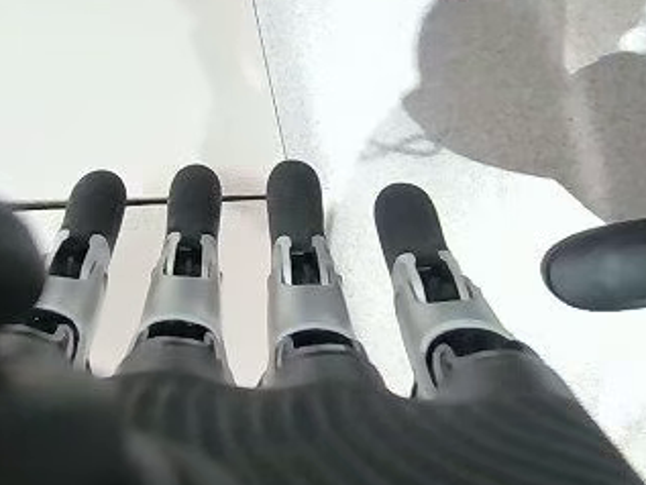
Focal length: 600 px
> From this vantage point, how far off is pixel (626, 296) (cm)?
Approx. 48.6 cm.
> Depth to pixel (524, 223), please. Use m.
Approx. 0.518 m.
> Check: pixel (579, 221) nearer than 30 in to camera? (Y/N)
Y.
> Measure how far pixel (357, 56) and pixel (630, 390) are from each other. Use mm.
Approx. 330 mm.
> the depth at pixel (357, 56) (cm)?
Approx. 52.5 cm.
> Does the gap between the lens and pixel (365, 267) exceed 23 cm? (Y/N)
Y.
